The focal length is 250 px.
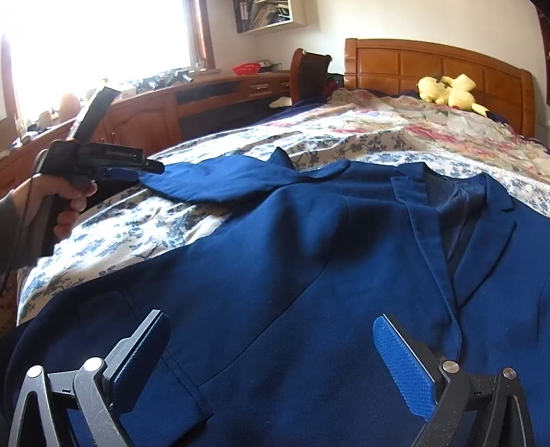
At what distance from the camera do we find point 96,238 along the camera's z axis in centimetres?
27.4

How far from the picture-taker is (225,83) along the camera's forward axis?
4.228ft

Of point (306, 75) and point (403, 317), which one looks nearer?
point (403, 317)

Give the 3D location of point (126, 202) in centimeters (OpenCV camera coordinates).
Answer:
(-25.1, -4.0, 35.9)

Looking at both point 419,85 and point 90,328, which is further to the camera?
point 419,85

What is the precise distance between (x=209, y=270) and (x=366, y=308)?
0.123 meters

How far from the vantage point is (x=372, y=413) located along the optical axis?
0.086 m

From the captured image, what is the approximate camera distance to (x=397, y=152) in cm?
48.1

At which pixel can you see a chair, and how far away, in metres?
(311, 74), 1.180 metres

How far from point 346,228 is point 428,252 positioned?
3.24 inches

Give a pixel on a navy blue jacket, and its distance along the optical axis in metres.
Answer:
(319,277), 0.178 metres

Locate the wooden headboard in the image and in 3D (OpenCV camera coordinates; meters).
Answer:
(438, 65), at (1.069, -1.069, 1.096)

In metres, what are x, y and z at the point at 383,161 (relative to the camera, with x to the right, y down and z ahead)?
(0.212, -0.124, 0.439)

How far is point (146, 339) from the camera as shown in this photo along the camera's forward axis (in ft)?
0.265

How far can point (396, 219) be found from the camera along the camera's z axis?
0.769 feet

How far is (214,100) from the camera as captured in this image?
1.252 metres

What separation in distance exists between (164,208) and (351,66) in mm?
1752

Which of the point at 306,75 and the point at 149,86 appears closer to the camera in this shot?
the point at 149,86

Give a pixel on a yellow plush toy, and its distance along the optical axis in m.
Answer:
(449, 91), 1.031 m

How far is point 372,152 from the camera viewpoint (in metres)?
0.490

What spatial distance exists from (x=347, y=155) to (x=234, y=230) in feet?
1.102
